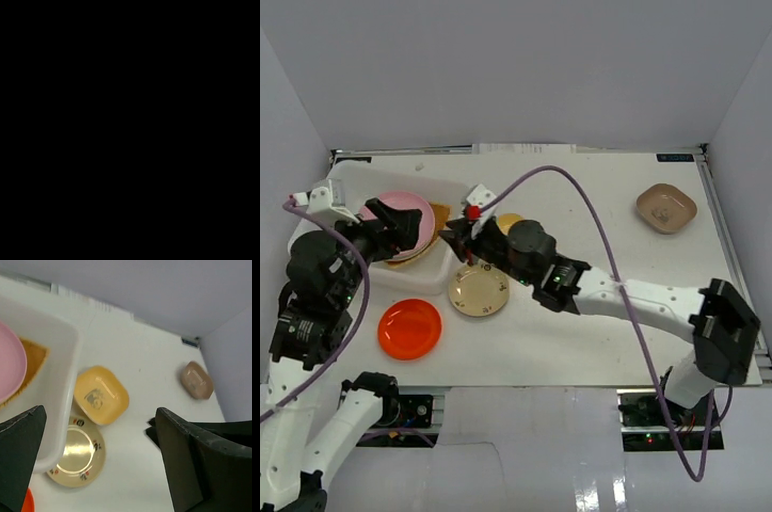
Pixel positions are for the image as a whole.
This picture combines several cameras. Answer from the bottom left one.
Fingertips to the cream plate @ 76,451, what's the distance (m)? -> 0.341 meters away.
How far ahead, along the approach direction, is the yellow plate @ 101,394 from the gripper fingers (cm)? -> I'd say 25.9 centimeters.
